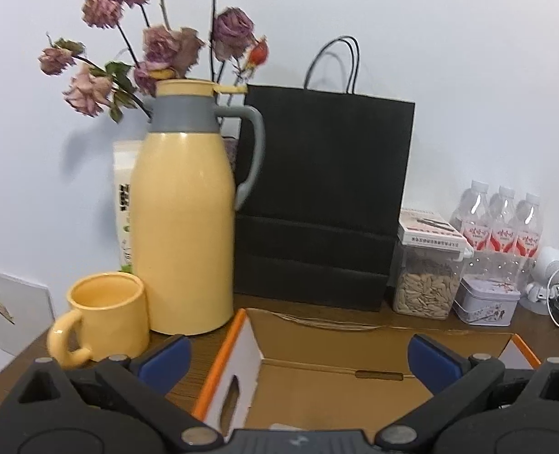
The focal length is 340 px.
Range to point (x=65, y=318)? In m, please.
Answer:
It's 0.30 meters away.
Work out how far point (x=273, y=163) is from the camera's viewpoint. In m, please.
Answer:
Point (x=273, y=163) sits about 0.50 meters away.
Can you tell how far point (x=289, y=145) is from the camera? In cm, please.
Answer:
Its depth is about 49 centimeters.
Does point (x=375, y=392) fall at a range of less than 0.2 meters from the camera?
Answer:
nope
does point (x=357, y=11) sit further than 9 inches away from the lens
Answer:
yep
